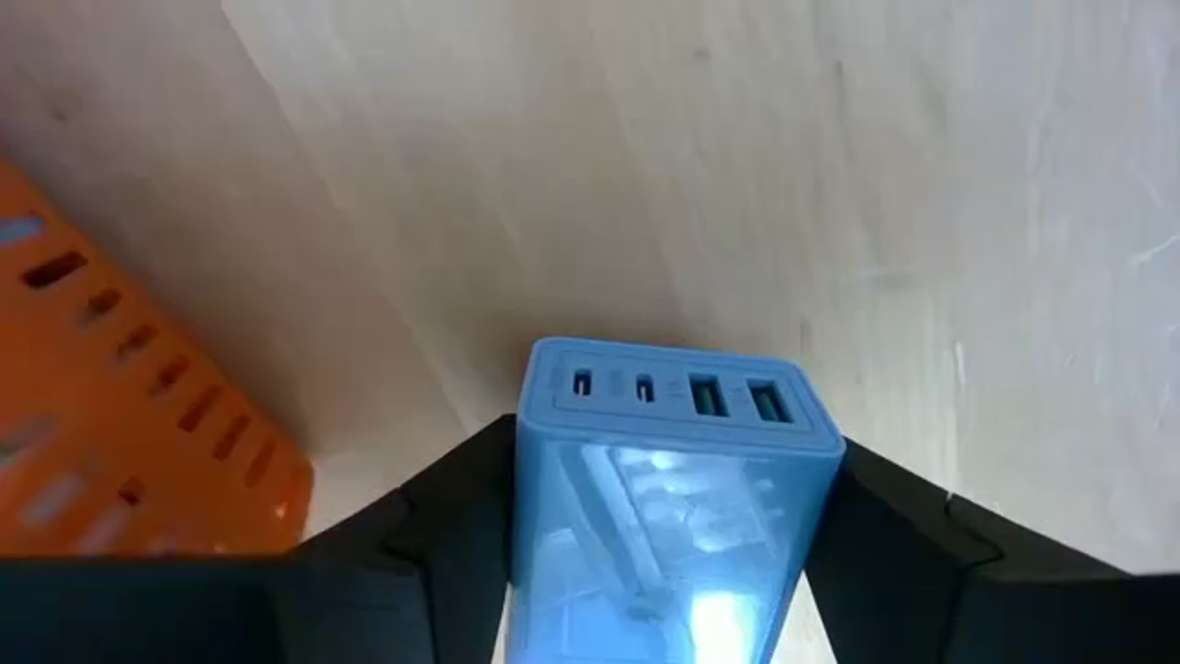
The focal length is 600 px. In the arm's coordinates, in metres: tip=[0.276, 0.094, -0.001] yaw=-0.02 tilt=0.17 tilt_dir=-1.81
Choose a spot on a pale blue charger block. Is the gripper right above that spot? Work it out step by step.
Pale blue charger block: pixel (673, 469)
Where the gripper would land: (650, 442)
Offset right in the picture: about 0.001 m
Offset up in the picture: about 0.016 m, ignoring height (the point only appears below the landing spot because of the viewpoint)
Picture right, in the arm's axes = (cos(yaw), sin(yaw)) = (cos(-0.02), sin(-0.02)) = (1.000, -0.020)
Picture up, in the arm's axes = (-sin(yaw), cos(yaw)) = (0.020, 1.000)
Move = offset right * picture right + offset up * picture up = 0.001 * (1.000, -0.020) + 0.016 * (0.020, 1.000) = (0.001, 0.016) m
Goal = tip + move = (0.276, 0.094) + (0.001, 0.016) = (0.277, 0.110) m
Distance to move = sqrt(0.001^2 + 0.016^2) = 0.016 m
Lined up (within 0.02 m)? 0.016 < 0.02, so yes
